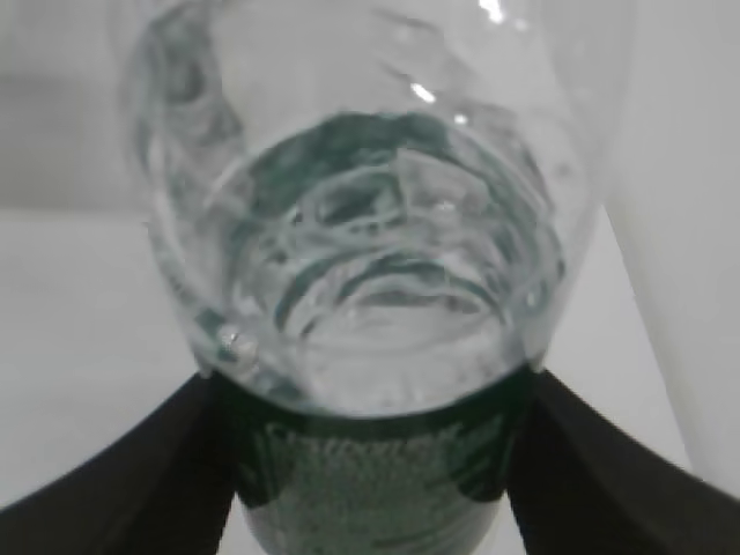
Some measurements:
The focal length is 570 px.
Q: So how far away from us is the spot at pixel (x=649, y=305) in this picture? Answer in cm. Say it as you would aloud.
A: Forty centimetres
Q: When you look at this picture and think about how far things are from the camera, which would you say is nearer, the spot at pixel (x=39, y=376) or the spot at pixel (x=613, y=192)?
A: The spot at pixel (x=39, y=376)
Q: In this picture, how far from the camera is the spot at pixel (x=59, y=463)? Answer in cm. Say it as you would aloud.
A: Nineteen centimetres
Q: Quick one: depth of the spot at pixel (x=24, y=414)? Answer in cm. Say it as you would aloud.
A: Nineteen centimetres
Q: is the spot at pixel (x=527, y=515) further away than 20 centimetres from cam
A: No
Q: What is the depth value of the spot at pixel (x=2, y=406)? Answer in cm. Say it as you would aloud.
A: Nineteen centimetres
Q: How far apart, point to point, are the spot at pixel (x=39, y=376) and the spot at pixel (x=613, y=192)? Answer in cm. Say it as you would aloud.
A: Thirty-eight centimetres
